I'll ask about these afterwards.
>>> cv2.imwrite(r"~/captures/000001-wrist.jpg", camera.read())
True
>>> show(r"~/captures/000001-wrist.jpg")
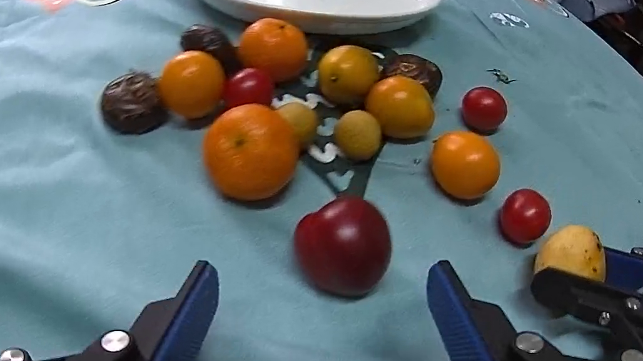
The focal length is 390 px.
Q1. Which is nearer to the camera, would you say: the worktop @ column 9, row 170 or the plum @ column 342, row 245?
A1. the plum

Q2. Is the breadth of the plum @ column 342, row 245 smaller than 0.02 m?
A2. no

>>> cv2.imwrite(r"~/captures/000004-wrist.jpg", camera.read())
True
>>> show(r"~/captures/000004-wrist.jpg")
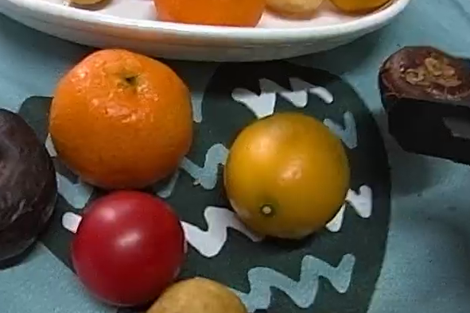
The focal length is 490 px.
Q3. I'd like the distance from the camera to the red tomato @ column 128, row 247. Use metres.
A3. 0.121 m

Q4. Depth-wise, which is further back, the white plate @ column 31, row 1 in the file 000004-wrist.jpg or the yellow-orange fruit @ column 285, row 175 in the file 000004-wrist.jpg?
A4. the white plate

